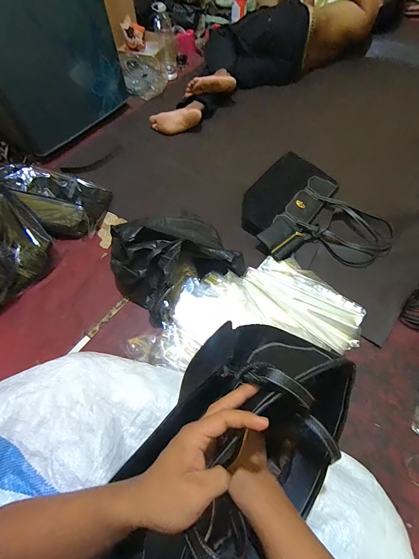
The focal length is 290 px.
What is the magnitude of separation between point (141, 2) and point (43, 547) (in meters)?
2.624

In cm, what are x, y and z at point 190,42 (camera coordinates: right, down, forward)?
(-12.2, -151.1, 185.8)

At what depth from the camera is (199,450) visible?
26.5 cm

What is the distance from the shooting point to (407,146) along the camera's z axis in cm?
124.8

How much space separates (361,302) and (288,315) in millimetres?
242

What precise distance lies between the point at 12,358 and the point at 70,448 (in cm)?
55.2

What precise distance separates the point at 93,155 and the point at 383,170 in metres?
1.259

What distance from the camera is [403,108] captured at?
4.688 feet

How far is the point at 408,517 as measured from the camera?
1.884 feet

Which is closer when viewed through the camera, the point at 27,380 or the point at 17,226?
the point at 27,380

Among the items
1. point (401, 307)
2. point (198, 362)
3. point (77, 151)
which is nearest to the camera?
point (198, 362)

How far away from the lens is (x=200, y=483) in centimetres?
25.3

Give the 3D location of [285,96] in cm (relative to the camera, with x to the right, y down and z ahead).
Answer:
(39.2, -94.9, 150.9)

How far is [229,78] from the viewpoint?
53.03 inches

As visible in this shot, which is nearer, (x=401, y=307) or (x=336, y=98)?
(x=401, y=307)

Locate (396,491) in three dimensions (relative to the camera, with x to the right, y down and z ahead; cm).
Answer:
(38.1, 43.2, 59.4)

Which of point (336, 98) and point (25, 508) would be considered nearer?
point (25, 508)

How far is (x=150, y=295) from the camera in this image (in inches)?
29.19

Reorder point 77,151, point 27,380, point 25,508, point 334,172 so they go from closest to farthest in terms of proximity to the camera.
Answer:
point 25,508
point 27,380
point 334,172
point 77,151

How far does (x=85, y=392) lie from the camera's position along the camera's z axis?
0.490 metres

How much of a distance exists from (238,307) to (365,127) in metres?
1.176

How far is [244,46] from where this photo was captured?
1555 millimetres

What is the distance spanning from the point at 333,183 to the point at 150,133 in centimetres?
89.7
